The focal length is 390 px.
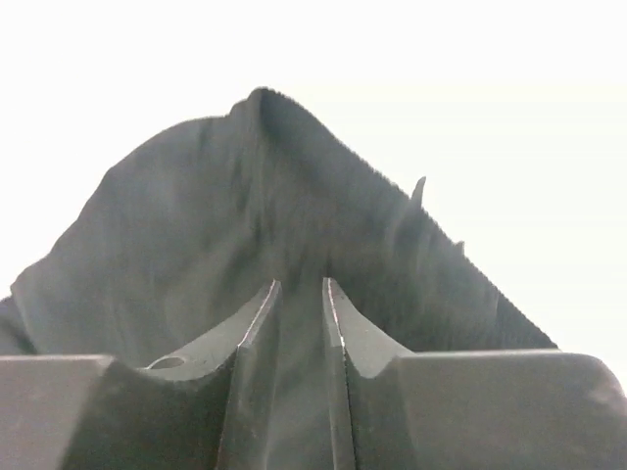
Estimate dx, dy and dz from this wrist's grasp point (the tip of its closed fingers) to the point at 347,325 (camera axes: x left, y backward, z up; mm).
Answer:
(-13, 54, -4)

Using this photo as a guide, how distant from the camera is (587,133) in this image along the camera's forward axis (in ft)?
0.563

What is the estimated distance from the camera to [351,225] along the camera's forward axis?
210 mm

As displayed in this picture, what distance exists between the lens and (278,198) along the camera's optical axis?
222mm

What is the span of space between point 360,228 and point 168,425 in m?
0.167

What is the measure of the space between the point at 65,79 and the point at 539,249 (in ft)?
1.039

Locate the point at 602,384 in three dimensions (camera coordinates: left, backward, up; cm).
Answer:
(-2.3, -3.0, -1.2)

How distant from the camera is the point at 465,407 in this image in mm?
30

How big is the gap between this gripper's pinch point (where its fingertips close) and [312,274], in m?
0.072

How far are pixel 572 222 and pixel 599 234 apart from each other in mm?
13

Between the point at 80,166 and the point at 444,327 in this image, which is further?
the point at 80,166

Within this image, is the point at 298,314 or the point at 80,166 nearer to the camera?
the point at 298,314

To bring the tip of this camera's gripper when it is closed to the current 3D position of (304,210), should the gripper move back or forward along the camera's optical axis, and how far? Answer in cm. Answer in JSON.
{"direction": "forward", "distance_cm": 6.9}

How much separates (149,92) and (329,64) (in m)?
0.121

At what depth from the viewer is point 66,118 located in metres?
0.273

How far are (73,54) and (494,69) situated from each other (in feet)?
0.858

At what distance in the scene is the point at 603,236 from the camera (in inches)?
7.08

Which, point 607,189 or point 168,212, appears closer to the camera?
point 607,189

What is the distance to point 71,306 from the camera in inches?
10.21

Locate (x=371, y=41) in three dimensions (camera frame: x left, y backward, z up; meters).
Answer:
(-0.028, -0.194, 0.097)

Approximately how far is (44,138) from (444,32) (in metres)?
0.287

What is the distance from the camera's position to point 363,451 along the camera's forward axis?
0.063m

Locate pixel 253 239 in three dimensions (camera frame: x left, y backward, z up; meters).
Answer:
(0.038, -0.231, -0.004)

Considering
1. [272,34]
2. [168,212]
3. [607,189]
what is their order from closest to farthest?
[607,189], [272,34], [168,212]

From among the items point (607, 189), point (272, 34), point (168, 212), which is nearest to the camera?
point (607, 189)

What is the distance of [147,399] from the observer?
4.3cm

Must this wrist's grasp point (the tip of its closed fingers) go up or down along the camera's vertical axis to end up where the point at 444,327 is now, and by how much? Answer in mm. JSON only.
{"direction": "down", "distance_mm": 30}
